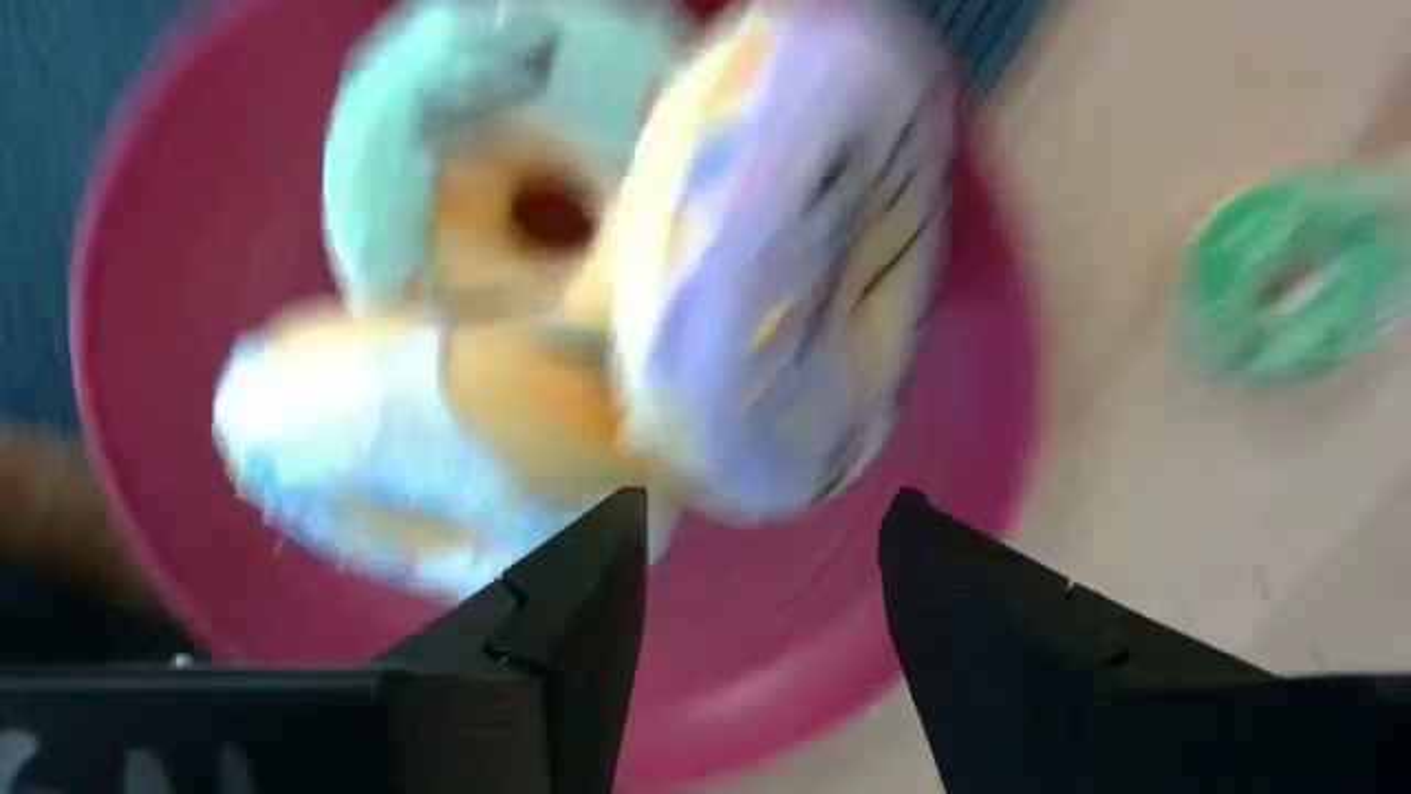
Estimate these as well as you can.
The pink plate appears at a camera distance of 0.15 metres.
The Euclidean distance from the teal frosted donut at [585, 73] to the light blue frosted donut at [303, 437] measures 0.08 metres.
